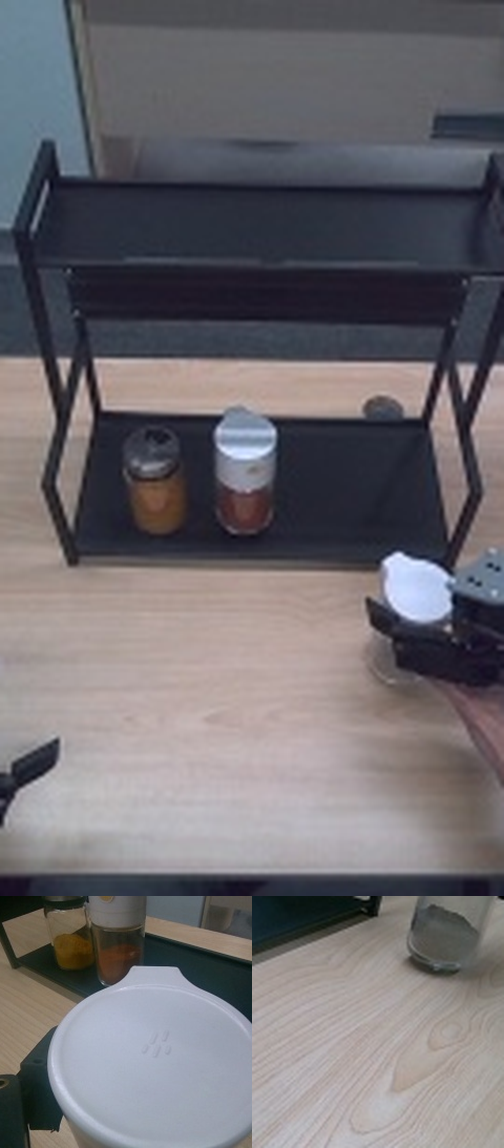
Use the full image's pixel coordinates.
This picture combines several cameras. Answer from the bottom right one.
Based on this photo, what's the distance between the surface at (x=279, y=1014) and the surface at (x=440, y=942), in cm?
17.3
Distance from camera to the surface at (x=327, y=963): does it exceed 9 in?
yes
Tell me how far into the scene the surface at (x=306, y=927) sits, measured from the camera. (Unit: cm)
45.9
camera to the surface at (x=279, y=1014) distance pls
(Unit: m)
0.335
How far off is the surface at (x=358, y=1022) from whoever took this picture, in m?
0.350
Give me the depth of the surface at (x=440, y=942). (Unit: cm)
43.1
